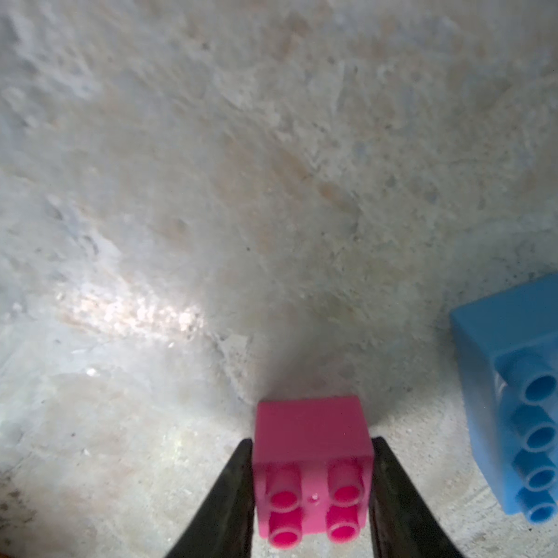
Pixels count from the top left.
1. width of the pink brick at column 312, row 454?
1.2 inches
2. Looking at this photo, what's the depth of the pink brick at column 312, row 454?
3.2 inches
